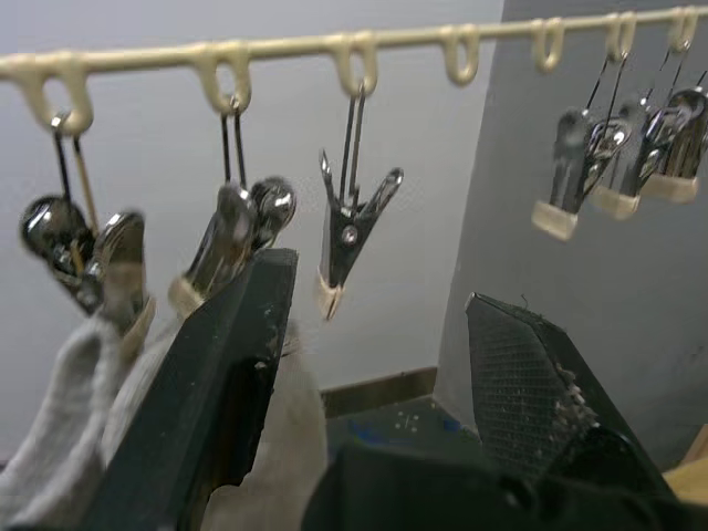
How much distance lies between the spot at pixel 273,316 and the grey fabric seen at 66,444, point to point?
3.3 inches
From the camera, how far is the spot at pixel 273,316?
2.9 inches
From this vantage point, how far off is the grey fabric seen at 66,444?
4.5 inches
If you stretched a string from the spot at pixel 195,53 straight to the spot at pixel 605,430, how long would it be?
6.1 inches
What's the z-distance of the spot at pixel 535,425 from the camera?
2.9 inches
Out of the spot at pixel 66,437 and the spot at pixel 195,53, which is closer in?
The spot at pixel 66,437
